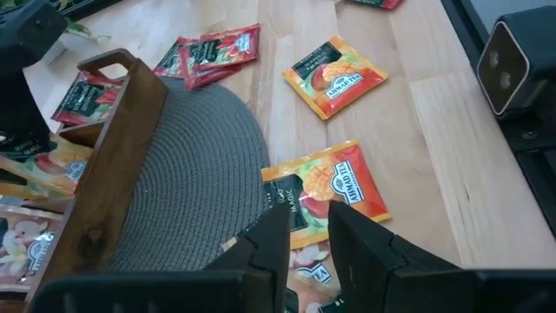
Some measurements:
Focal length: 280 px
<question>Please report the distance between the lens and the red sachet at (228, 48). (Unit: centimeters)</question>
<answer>Close to 31.8 centimeters.</answer>
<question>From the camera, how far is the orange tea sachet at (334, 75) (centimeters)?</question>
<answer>Somewhere near 24.3 centimeters.</answer>
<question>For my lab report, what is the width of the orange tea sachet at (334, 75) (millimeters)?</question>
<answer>63 millimeters or so.</answer>
